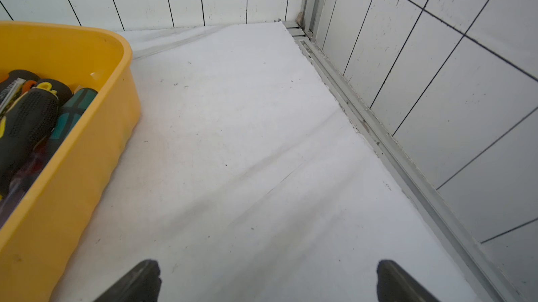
**Question:** What planar move lines the claw up with the screwdriver at 26,124, no forward motion?
**Answer:** 178mm to the left / 26mm up

**Question:** I'm the arm. In my wrist camera, how far is the yellow-orange plastic storage box at 2,296 above or below where I'm pointing?
**Answer:** 12mm down

**Question:** Left or right of the claw is the yellow-orange plastic storage box at 2,296?
**Answer:** left

**Question:** If the hand keeps moving straight where it points, how far until the fingertips are level with the screwdriver at 26,124?
**Answer:** 89mm

